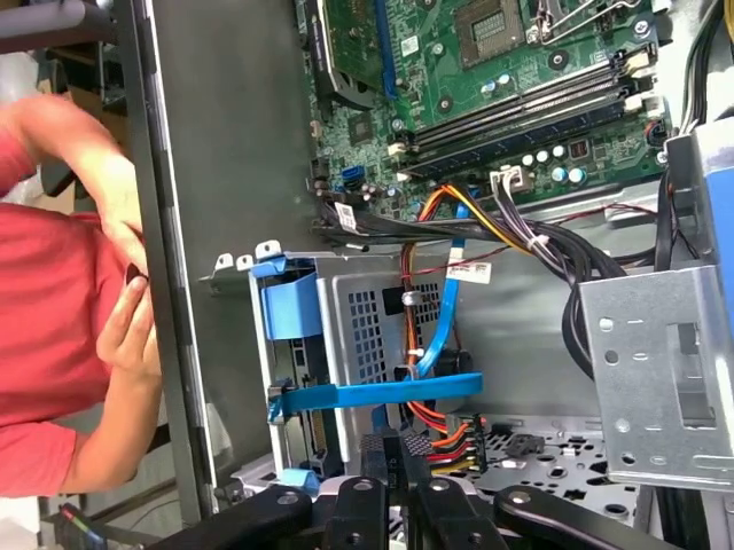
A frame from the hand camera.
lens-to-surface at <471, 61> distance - 30 cm
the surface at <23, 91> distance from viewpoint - 200 cm
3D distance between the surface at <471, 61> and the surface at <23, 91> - 242 cm
